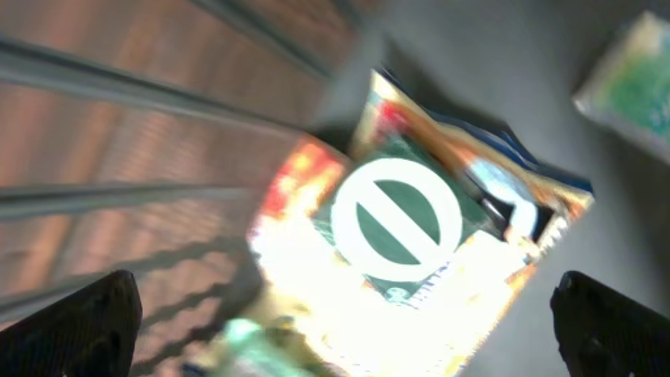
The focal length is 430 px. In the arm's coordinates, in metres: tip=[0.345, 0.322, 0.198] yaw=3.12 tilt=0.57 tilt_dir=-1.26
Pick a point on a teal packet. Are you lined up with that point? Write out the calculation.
Teal packet: pixel (669, 92)
Where the gripper would land: (385, 238)
Gap right in the image: about 0.135 m
Gap up in the image: about 0.071 m
Image right, in the arm's axes = (cos(yaw), sin(yaw)) = (cos(3.12), sin(3.12)) = (-1.000, 0.022)
Image up, in the arm's axes = (-sin(yaw), cos(yaw)) = (-0.022, -1.000)
Move = gap right * image right + gap up * image up = 0.135 * (-1.000, 0.022) + 0.071 * (-0.022, -1.000) = (-0.137, -0.068) m
Goal = tip + move = (0.345, 0.322) + (-0.137, -0.068) = (0.208, 0.254) m
Length of the move = sqrt((-0.137)^2 + (-0.068)^2) = 0.153 m
Lined up (within 0.02 m)? 0.153 >= 0.02, so no
